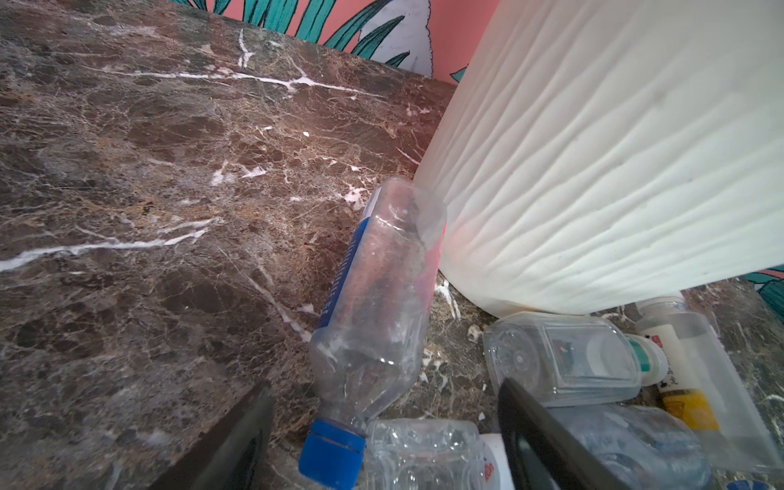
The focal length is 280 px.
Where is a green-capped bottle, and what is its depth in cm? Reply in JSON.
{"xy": [563, 361], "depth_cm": 18.6}
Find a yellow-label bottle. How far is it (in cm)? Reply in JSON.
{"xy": [688, 364], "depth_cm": 25.5}
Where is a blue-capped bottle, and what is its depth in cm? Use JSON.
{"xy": [377, 306], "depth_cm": 16.1}
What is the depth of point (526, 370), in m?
0.19
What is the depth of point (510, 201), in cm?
17.5
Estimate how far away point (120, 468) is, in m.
0.14
